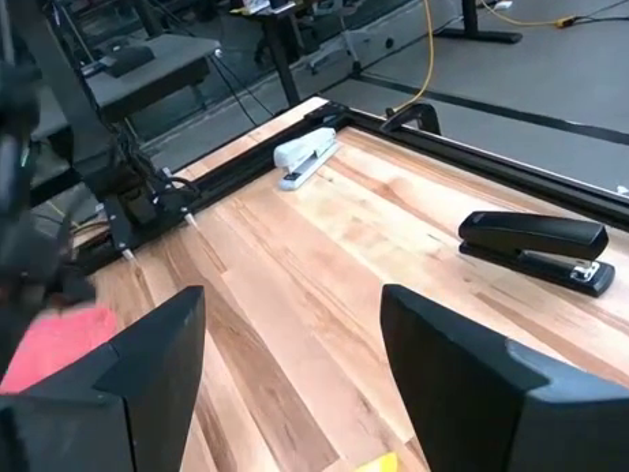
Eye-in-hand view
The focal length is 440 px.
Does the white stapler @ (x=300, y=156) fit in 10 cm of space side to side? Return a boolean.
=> True
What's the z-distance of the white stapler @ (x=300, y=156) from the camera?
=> 26.1 in
